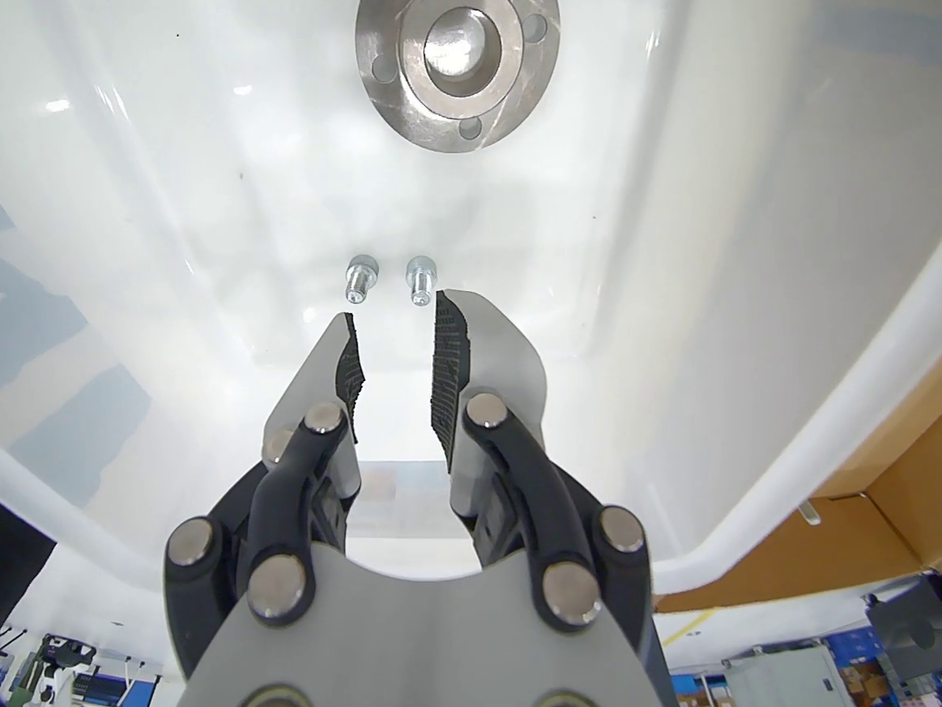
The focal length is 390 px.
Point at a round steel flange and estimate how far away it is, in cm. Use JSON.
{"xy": [458, 23], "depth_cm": 9.1}
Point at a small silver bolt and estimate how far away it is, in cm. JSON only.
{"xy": [364, 270], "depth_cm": 15.5}
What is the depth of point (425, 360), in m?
0.195
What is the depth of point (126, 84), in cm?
12.0
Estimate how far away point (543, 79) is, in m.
0.108
